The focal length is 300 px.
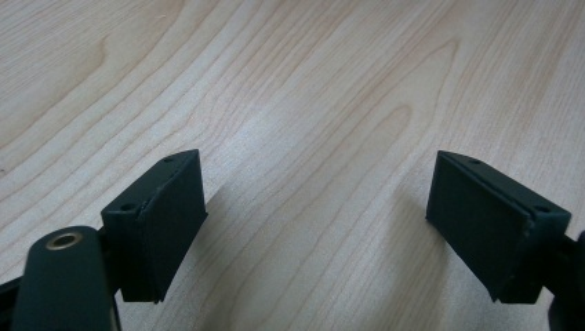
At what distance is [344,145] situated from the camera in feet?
0.377

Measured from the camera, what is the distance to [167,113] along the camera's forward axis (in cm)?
12.1

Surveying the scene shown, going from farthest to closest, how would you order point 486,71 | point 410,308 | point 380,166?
1. point 486,71
2. point 380,166
3. point 410,308

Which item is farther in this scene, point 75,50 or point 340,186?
point 75,50

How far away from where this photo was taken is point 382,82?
128mm

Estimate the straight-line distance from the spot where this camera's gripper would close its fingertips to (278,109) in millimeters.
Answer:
35

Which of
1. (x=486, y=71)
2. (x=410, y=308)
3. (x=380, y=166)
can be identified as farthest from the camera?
(x=486, y=71)

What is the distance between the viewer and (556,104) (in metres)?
0.124

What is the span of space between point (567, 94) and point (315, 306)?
13.7 centimetres

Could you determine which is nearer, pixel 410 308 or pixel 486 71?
pixel 410 308

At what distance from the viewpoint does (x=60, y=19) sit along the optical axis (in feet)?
0.477

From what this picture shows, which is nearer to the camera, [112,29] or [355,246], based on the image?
[355,246]

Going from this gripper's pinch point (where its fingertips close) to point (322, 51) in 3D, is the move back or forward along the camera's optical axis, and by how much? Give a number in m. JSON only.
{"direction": "forward", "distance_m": 0.024}

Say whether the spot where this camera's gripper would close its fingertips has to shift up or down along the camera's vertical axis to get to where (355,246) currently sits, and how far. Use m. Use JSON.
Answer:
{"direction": "down", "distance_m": 0.020}

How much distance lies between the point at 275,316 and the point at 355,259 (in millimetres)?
30

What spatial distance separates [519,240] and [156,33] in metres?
0.158

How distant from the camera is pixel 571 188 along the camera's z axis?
0.107m

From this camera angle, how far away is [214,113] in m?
0.121

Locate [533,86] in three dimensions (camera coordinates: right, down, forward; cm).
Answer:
(10.5, -3.4, 12.8)

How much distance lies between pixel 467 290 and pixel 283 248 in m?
0.059

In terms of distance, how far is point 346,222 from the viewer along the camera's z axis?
4.01 inches

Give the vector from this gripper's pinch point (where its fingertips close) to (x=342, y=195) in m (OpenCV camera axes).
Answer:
(0.008, 0.004, -0.006)

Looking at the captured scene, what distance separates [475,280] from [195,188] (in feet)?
0.300

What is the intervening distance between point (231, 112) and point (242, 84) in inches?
0.59

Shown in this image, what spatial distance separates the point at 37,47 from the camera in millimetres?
137

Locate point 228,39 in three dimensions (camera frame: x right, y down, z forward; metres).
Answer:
(-0.029, -0.059, 0.140)

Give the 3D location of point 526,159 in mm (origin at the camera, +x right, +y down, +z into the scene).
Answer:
(89, -2, 113)
